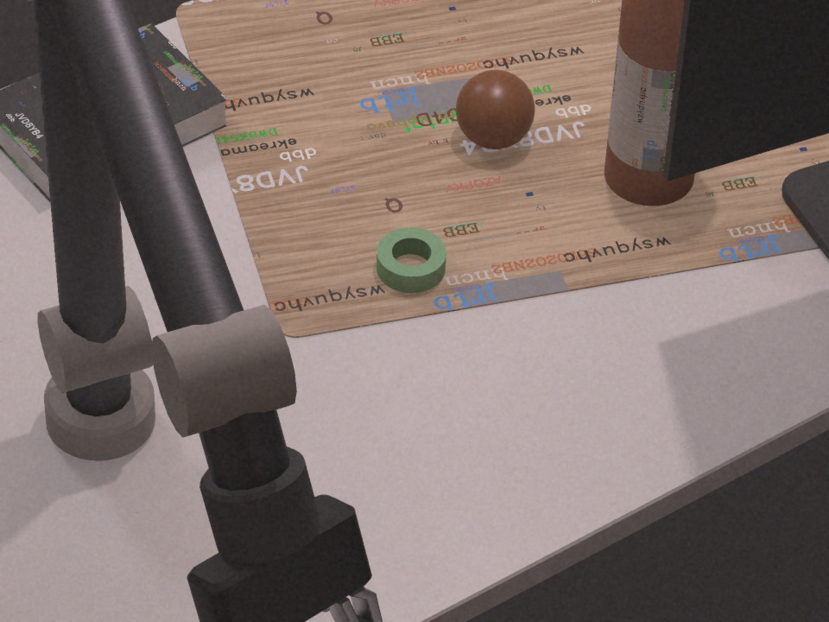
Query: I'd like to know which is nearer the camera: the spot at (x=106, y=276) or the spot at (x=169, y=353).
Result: spot at (x=169, y=353)
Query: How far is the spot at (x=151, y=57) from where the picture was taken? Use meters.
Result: 2.60
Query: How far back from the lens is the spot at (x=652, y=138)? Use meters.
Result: 2.48
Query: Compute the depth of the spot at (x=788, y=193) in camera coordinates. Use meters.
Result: 2.53
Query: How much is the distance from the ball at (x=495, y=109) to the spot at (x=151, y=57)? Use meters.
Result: 0.30
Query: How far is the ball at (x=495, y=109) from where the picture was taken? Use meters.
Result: 2.53
